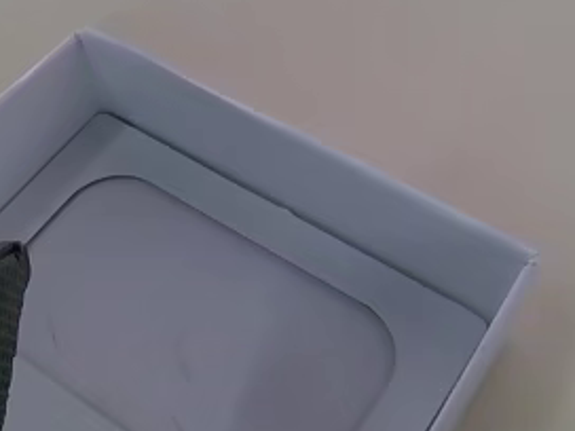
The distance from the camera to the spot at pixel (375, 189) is 16.0 centimeters.
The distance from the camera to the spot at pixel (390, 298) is 17.2 centimeters.
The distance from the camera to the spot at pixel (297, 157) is 16.9 centimeters.
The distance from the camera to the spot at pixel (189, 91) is 17.7 centimeters.
